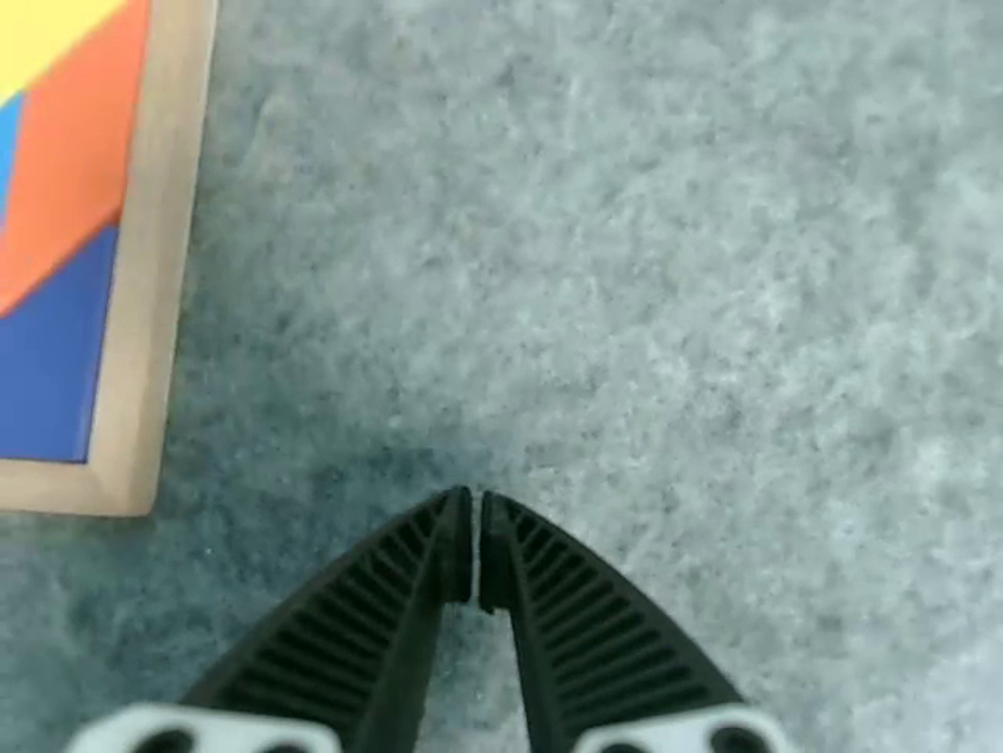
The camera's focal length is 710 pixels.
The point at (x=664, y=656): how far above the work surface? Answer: 4.2 centimeters.
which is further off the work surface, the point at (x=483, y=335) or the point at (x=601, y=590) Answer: The point at (x=601, y=590).
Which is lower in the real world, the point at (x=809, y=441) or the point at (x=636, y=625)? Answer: The point at (x=809, y=441).
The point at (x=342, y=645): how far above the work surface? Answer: 4.6 centimeters.
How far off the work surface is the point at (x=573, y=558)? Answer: 2.6 centimeters.
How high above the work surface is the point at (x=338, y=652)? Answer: 4.9 centimeters.
